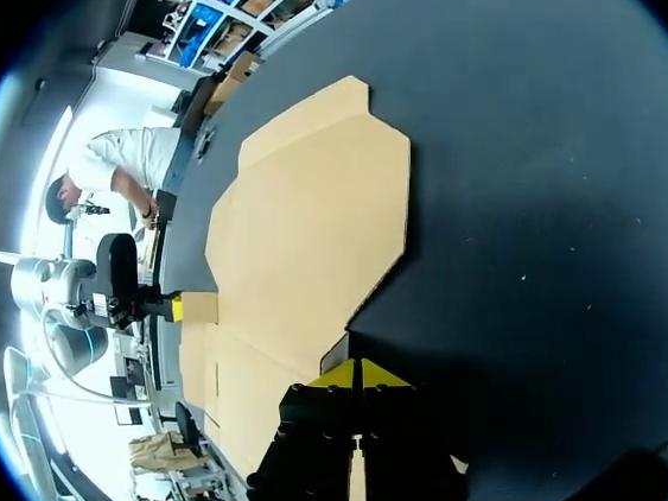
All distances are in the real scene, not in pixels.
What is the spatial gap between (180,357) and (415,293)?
32.6cm

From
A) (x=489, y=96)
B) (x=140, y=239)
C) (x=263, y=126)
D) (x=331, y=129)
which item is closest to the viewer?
(x=489, y=96)

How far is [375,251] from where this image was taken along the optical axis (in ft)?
0.415

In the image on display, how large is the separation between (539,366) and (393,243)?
0.290 feet

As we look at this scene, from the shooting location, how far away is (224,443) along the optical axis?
21.6 centimetres

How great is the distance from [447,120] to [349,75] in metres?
0.118

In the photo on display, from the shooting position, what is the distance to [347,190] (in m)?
0.149

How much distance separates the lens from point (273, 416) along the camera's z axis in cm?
16.5

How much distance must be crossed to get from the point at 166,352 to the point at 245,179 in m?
0.538

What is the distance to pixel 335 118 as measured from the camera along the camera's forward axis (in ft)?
0.571

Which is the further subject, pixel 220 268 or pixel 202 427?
pixel 202 427

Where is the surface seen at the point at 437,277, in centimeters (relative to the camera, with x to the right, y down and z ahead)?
(4.6, 1.2, 10.4)

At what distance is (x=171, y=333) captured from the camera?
464 mm

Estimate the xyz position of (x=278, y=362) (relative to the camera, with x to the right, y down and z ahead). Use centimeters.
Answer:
(-4.3, 8.2, 16.9)

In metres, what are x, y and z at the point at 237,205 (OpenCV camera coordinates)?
(-0.108, -0.051, 0.264)

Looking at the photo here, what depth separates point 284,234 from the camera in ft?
0.616

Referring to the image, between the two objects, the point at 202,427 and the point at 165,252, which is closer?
the point at 202,427

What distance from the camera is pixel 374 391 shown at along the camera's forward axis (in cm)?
6.8

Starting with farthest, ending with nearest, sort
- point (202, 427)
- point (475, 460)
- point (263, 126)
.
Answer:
point (202, 427) → point (263, 126) → point (475, 460)

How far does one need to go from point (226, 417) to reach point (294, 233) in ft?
0.748

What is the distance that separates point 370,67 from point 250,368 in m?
0.276

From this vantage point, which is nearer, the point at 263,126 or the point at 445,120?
the point at 445,120

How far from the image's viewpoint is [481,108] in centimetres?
9.9
